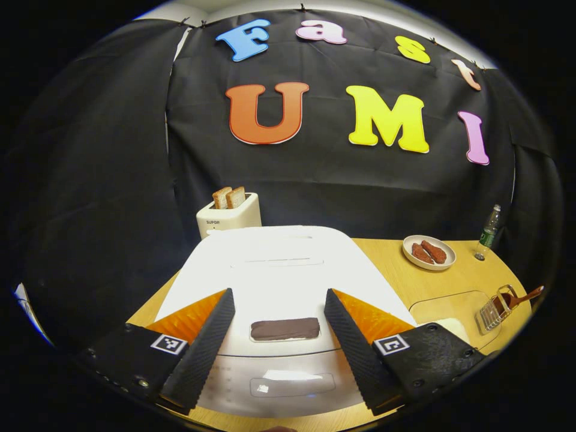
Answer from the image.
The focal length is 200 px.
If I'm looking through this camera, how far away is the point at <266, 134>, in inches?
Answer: 24.0
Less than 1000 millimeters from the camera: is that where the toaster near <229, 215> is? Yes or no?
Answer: yes
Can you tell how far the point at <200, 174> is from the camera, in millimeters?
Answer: 680
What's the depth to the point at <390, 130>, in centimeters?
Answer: 56.1
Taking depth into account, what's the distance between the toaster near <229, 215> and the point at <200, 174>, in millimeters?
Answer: 380
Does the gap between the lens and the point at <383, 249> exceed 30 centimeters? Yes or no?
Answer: yes
